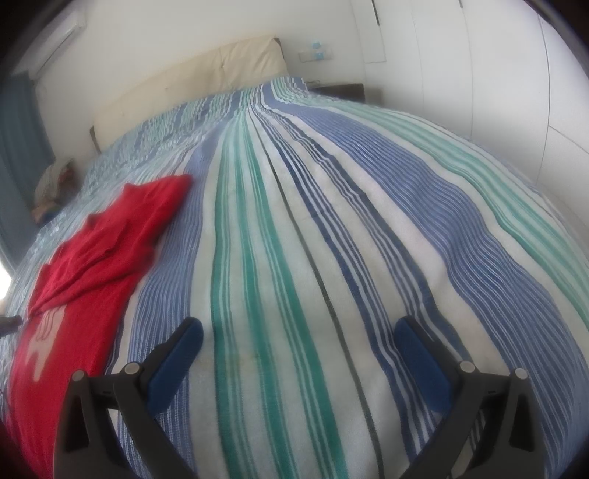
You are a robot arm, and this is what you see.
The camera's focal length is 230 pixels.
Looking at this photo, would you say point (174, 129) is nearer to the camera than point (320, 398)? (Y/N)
N.
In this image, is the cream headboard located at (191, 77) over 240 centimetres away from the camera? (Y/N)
N.
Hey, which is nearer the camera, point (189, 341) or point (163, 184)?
Point (189, 341).
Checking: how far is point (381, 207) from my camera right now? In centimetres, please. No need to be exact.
15 centimetres.
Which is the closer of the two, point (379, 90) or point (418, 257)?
Point (418, 257).
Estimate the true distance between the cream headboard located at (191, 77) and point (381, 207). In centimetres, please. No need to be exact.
168 centimetres.
